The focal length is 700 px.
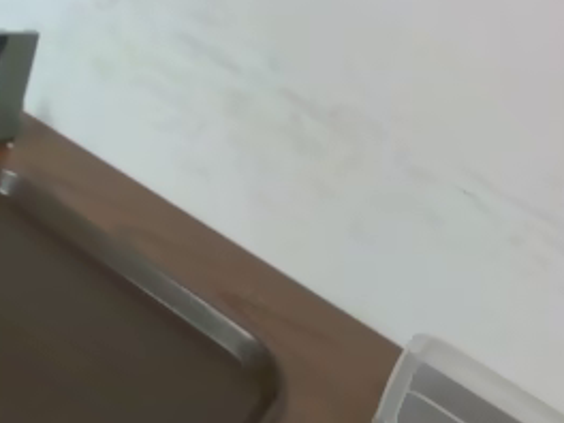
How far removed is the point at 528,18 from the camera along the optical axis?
1.849ft

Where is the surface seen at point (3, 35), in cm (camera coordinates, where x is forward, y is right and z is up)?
(52.6, -22.0, 14.1)

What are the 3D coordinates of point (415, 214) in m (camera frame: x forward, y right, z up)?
(0.608, 0.105, -0.004)

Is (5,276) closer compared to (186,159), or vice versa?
(5,276)

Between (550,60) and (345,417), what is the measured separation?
302 mm

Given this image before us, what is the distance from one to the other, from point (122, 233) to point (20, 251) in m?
0.118

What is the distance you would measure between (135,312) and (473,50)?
1.071ft

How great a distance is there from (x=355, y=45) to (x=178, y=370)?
12.25 inches

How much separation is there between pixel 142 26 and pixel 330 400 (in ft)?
1.211

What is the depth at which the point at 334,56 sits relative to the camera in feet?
1.968

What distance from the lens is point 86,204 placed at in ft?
1.861

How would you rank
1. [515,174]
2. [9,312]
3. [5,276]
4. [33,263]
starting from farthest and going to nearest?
1. [515,174]
2. [33,263]
3. [5,276]
4. [9,312]

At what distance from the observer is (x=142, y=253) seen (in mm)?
539

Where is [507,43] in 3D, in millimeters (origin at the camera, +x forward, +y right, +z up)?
(570, 161, 123)

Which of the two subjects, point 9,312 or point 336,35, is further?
point 336,35

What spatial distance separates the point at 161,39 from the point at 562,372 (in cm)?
43.8

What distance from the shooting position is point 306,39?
603 millimetres

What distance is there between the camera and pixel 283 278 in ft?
2.076

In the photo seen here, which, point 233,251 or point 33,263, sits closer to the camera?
point 33,263

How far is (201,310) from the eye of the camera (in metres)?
0.484

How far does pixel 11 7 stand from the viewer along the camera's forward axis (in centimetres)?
66.1

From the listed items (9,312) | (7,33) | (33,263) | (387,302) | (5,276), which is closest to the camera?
(9,312)

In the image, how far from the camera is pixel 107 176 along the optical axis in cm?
63.9
